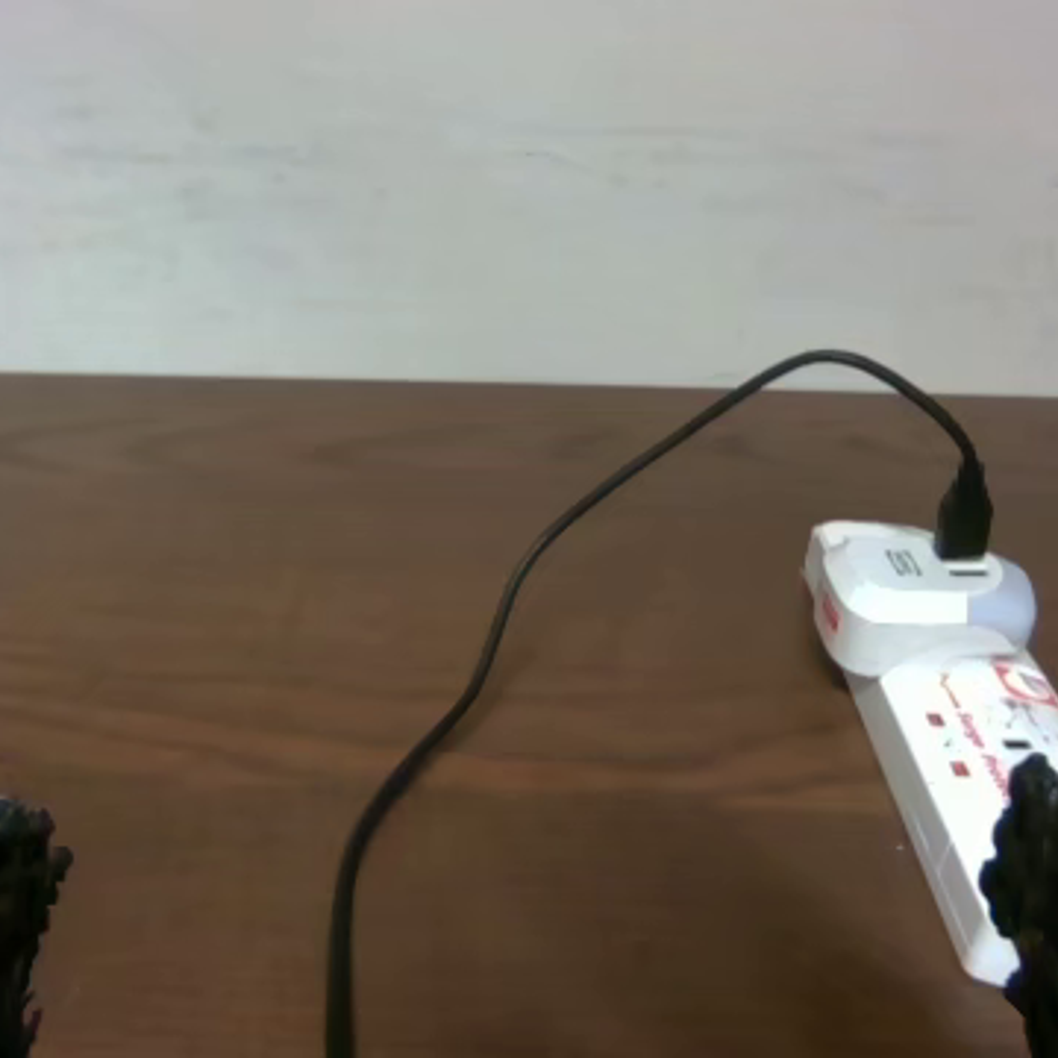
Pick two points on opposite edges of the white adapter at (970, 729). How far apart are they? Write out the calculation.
Real size ≈ 6.6 cm
Endpoints: (883, 767), (1053, 693)
Size in pixels = √((1053 − 883)² + (767 − 693)²) = 185 px
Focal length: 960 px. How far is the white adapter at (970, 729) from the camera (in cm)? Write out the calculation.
Depth = focal length × real size / size in pixels = 960 × 6.6 / 185 = 34.2 cm
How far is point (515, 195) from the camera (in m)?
0.56
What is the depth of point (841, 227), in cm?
56.1
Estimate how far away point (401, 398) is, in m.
0.60
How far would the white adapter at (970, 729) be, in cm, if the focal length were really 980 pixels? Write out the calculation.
Depth = focal length × real size / size in pixels = 980 × 6.6 / 185 = 35.0 cm
